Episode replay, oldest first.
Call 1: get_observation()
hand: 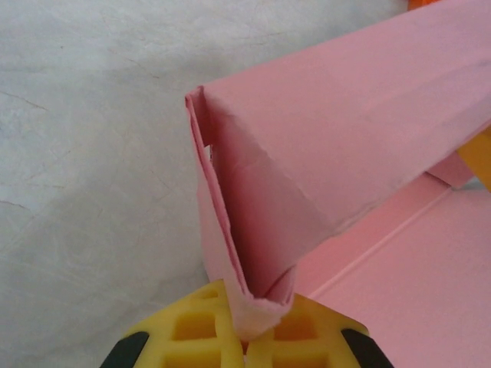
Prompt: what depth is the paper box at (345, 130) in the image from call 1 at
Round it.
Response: 0.07 m

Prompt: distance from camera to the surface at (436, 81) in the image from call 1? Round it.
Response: 0.09 m

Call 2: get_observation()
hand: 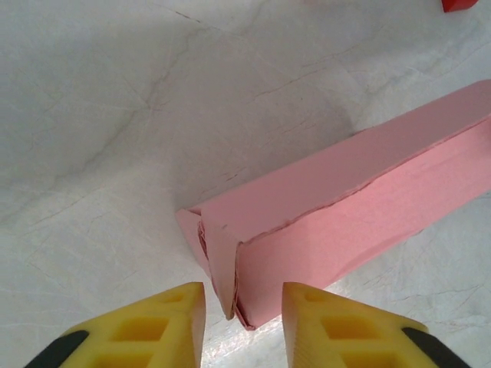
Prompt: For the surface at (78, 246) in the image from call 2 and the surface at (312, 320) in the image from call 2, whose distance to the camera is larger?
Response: the surface at (78, 246) in the image from call 2

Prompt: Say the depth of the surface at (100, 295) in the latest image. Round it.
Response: 0.18 m

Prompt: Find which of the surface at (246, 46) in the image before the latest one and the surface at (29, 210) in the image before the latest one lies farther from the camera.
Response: the surface at (246, 46) in the image before the latest one

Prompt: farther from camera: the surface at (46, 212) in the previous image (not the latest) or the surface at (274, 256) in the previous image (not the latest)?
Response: the surface at (46, 212) in the previous image (not the latest)

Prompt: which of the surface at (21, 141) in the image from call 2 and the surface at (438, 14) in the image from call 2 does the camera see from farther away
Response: the surface at (438, 14) in the image from call 2

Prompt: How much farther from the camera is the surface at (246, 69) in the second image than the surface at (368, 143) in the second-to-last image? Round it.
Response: 0.14 m

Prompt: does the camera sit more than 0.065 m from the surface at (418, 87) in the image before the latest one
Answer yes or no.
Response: yes

